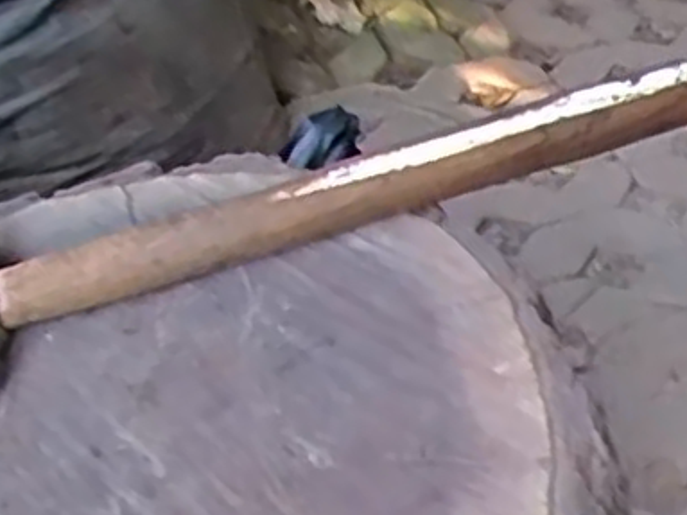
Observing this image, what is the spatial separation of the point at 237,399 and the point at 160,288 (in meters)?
0.060

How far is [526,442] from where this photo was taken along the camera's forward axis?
31.8 centimetres

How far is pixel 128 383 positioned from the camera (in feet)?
1.164

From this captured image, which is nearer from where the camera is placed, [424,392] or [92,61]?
[424,392]

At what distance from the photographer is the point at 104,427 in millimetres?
340

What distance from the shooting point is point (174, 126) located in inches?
38.09

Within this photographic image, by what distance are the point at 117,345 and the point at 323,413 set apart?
78 mm

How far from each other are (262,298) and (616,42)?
39.82 inches

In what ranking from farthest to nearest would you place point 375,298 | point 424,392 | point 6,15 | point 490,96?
point 490,96 → point 6,15 → point 375,298 → point 424,392

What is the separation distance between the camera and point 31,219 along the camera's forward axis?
42.2 centimetres

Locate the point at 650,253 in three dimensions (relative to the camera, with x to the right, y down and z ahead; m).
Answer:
(0.267, -0.003, 0.954)

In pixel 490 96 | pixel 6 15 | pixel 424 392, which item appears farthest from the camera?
pixel 490 96

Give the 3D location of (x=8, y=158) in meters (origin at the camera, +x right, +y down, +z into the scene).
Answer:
(-0.259, -0.076, 0.885)

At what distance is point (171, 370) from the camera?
358 millimetres

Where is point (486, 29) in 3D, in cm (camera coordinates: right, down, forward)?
(16.7, -26.4, 129.3)

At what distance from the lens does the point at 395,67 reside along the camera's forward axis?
1233 mm

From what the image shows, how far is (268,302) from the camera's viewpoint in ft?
1.229

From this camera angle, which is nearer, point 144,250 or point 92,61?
point 144,250

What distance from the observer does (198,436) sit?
332 mm

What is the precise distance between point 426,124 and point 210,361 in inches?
33.38

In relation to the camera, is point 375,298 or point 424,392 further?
point 375,298

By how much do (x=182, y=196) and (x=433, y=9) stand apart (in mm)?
933

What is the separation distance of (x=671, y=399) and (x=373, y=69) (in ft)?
1.837
